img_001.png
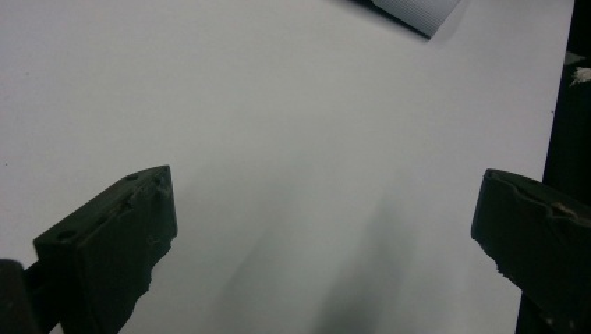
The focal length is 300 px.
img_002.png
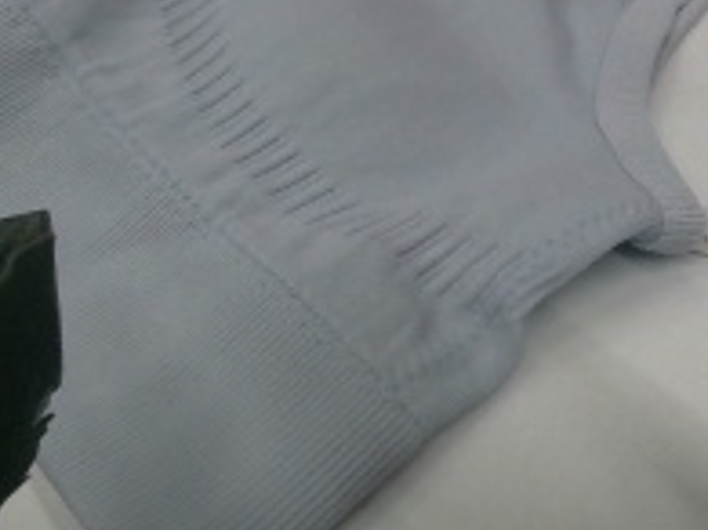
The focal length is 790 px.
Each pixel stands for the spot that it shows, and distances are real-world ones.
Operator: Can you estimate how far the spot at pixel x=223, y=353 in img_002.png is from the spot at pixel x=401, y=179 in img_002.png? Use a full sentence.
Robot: As the crow flies, the spot at pixel x=401, y=179 in img_002.png to the spot at pixel x=223, y=353 in img_002.png is 6 centimetres.
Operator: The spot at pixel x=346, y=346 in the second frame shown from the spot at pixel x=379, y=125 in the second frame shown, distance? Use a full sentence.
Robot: In the real scene, the spot at pixel x=346, y=346 in the second frame shown and the spot at pixel x=379, y=125 in the second frame shown are separated by 6 centimetres, point to point.
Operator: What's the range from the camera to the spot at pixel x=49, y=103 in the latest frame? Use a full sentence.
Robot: The spot at pixel x=49, y=103 in the latest frame sits 19 centimetres from the camera.
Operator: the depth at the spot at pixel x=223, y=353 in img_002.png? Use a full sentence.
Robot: The camera's distance to the spot at pixel x=223, y=353 in img_002.png comes out to 15 centimetres.
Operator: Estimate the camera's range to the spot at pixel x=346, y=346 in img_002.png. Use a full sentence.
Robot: The camera sees the spot at pixel x=346, y=346 in img_002.png at a depth of 16 centimetres.
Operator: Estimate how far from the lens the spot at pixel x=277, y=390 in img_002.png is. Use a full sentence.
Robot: The spot at pixel x=277, y=390 in img_002.png is at a depth of 15 centimetres.
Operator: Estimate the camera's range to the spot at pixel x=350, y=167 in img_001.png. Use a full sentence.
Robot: In camera coordinates, the spot at pixel x=350, y=167 in img_001.png has a depth of 16 centimetres.
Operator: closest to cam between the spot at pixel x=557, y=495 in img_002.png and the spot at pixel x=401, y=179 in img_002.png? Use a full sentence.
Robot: Between the spot at pixel x=401, y=179 in img_002.png and the spot at pixel x=557, y=495 in img_002.png, the nearer to the camera turns out to be the spot at pixel x=557, y=495 in img_002.png.
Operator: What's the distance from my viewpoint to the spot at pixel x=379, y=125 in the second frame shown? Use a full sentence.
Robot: Judging by eye, the spot at pixel x=379, y=125 in the second frame shown is 20 centimetres from the camera.
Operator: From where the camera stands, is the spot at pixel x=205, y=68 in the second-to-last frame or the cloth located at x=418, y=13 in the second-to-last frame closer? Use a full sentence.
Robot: Looking at the spot at pixel x=205, y=68 in the second-to-last frame and the cloth located at x=418, y=13 in the second-to-last frame, the camera sits closer to the spot at pixel x=205, y=68 in the second-to-last frame.
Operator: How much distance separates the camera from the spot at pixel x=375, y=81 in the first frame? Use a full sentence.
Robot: The spot at pixel x=375, y=81 in the first frame is at a depth of 20 centimetres.
